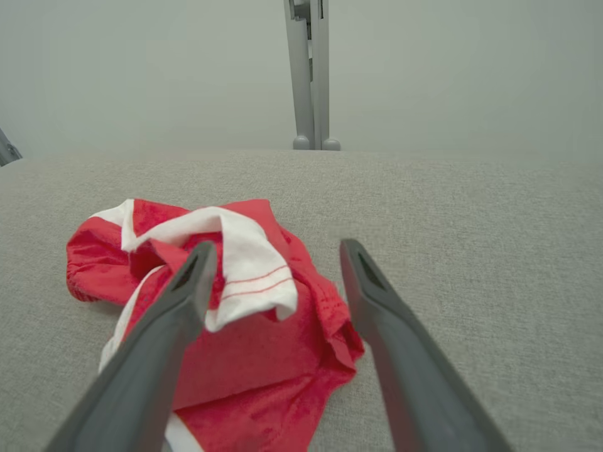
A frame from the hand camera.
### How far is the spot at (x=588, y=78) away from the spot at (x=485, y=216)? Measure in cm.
44.5 cm

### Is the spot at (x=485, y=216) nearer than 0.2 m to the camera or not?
No

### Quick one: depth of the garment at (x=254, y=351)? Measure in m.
0.141 m

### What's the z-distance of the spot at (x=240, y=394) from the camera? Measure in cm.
14.8 cm

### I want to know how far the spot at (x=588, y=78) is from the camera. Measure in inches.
20.4 in

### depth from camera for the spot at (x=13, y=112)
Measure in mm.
830 mm

